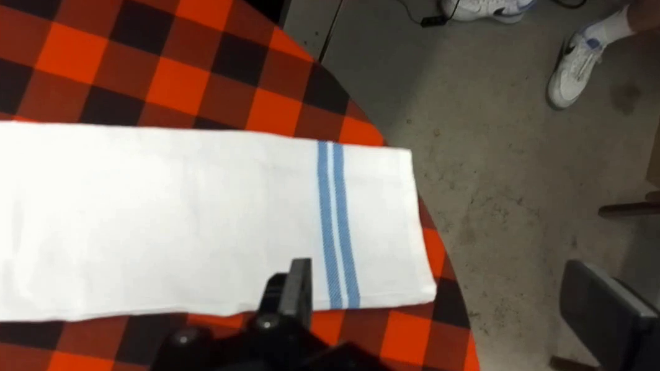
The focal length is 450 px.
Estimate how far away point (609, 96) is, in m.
1.56
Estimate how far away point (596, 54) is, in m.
1.47
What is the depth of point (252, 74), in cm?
38.9
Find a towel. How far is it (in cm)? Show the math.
Position in the image: (123, 221)
Endpoints: (193, 130), (193, 312)
Size in pixels = 312 − 130 = 182 px
Real size ≈ 14.3 cm
Distance from the camera = focal length × real size ÷ size in pixels = 450 × 14.3 ÷ 182 = 35.4 cm
